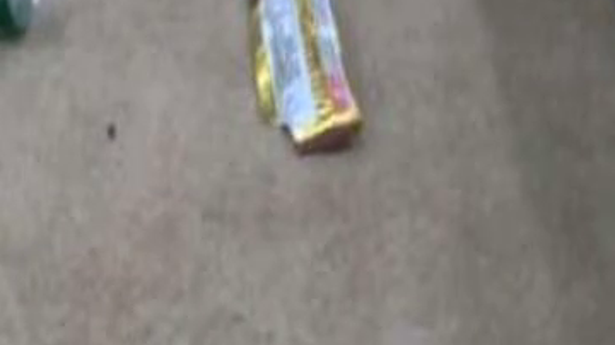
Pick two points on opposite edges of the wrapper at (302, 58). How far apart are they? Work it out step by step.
True size ≈ 7.4 cm
Edge pixels: (253, 72), (342, 48)
Size in the image = √((342 − 253)² + (72 − 48)²) = 92 px
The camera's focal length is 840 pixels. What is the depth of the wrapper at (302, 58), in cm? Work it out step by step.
Distance = focal length × true size / size in the image = 840 × 7.4 / 92 = 67.6 cm
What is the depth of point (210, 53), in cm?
72.0
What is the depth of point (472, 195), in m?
0.595
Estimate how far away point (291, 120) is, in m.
0.638
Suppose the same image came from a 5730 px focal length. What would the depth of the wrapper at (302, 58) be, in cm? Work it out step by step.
Distance = focal length × true size / size in the image = 5730 × 7.4 / 92 = 460.9 cm
